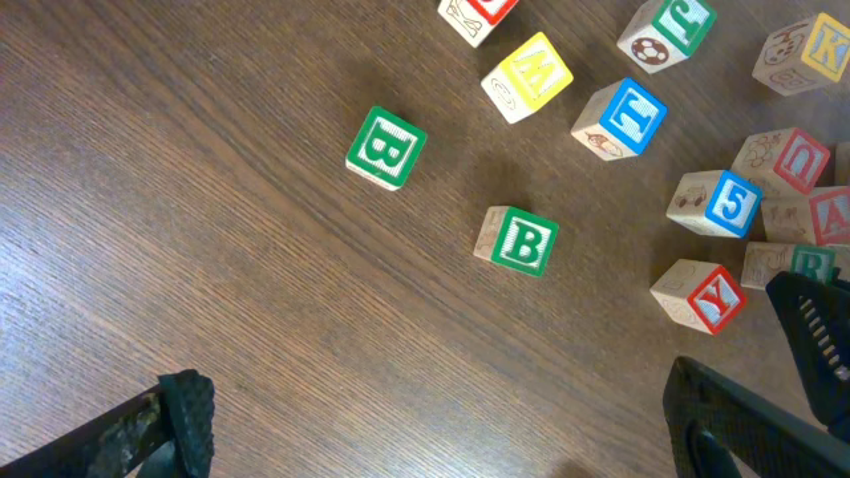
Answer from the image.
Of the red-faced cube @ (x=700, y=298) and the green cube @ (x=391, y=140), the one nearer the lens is the green cube.
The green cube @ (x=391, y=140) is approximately 3.0 centimeters in width.
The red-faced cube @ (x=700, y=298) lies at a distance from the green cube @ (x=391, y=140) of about 19.3 centimeters.
